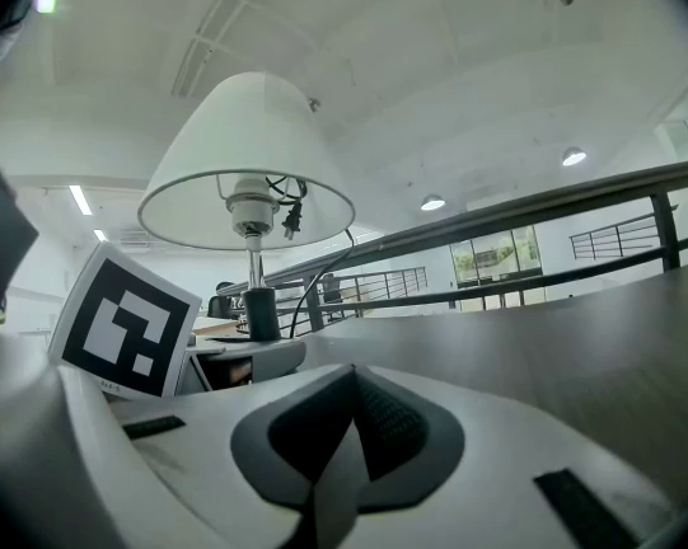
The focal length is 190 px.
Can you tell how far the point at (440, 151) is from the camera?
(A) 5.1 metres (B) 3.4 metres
B
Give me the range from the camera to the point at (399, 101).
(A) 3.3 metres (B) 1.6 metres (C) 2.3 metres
C
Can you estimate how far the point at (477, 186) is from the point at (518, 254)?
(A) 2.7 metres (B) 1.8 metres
A
